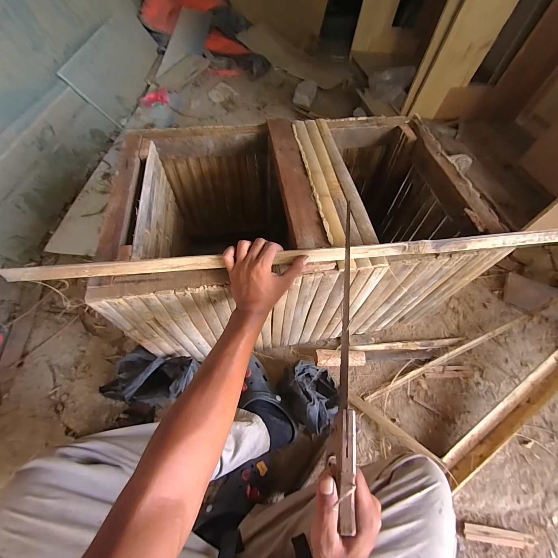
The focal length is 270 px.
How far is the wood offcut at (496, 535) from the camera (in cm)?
62.3
